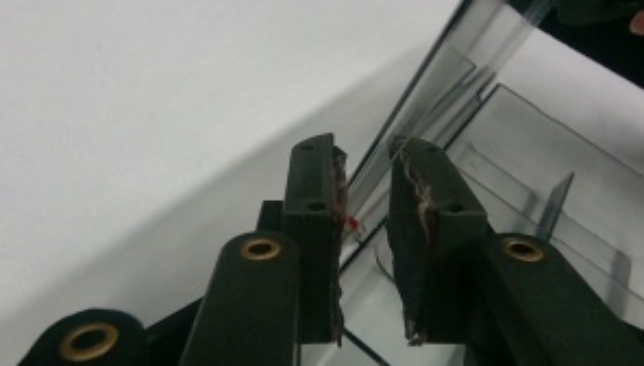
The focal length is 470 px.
> I need the actual distance from point <120, 147> to point <542, 223>, not the on-screen one.
(A) 8 inches
(B) 4 inches
(C) 1 inch
(D) 2 inches
(A) 8 inches
> the depth at point <542, 223>?
(A) 10 inches
(B) 14 inches
(C) 21 inches
(A) 10 inches
> Tell me the distance between the camera and point <351, 68>.
(A) 25 inches
(B) 17 inches
(C) 12 inches
(C) 12 inches
> What's the distance to point <120, 147> from the camera position?
(A) 8 inches
(B) 4 inches
(A) 8 inches
> From the camera, how far is point <418, 190>?
(A) 5 inches
(B) 9 inches
(C) 3 inches
(D) 2 inches
(C) 3 inches
